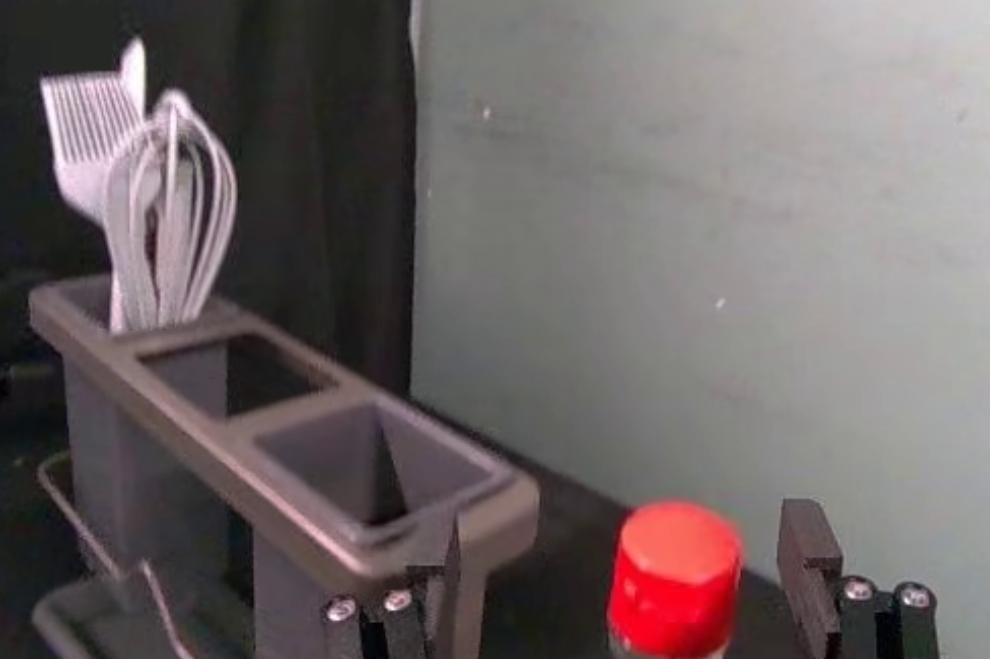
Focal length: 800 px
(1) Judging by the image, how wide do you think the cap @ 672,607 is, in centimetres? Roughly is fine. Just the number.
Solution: 3
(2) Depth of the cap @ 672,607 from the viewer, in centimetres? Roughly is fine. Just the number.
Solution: 18
